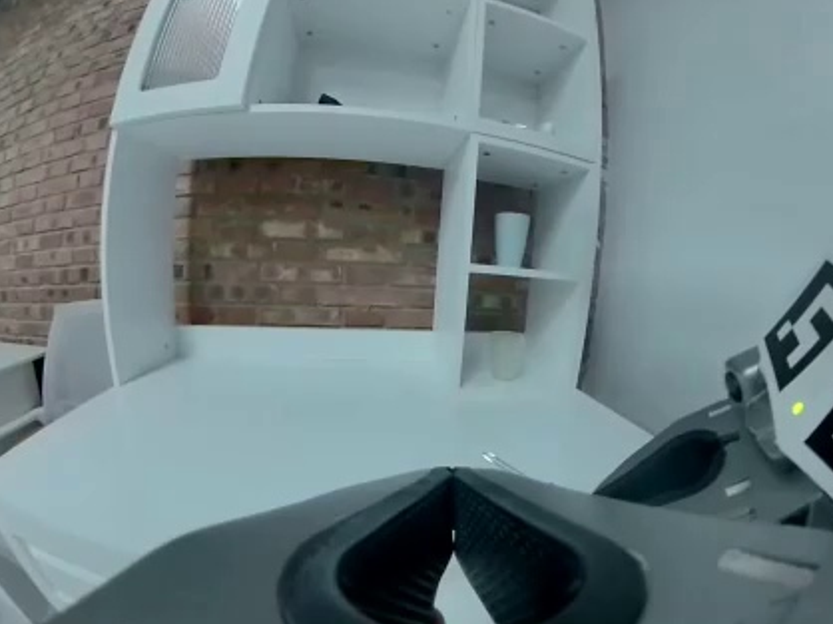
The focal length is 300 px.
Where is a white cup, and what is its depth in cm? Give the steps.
Position in the image: (513, 226)
Edge pixels: (513, 212), (513, 266)
Size in the image = 266 − 212 = 54 px
Physical size ≈ 12.1 cm
Distance from the camera = focal length × physical size / size in the image = 300 × 12.1 / 54 = 67.2 cm
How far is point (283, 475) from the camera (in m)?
0.30
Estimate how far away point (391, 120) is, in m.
0.47
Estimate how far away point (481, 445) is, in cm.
41.2
